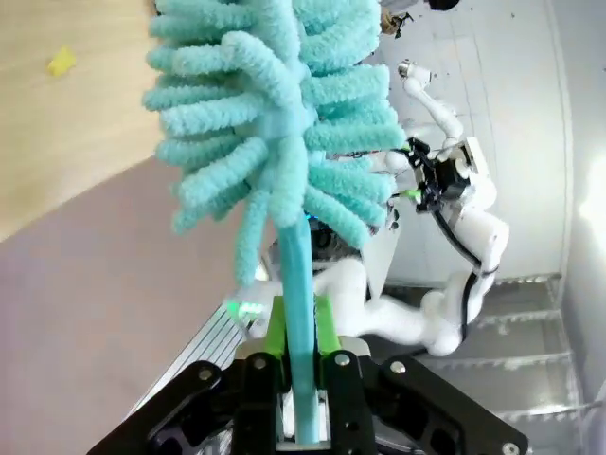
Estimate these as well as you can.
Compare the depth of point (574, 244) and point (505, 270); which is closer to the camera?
point (574, 244)
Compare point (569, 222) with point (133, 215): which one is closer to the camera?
point (133, 215)
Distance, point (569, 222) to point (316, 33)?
approximately 13.0 ft
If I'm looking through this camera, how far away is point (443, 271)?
approximately 12.6 ft
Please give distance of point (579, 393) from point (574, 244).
approximately 5.1 ft
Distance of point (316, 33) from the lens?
approximately 0.3 ft
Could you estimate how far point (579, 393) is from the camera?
approximately 6.7 ft
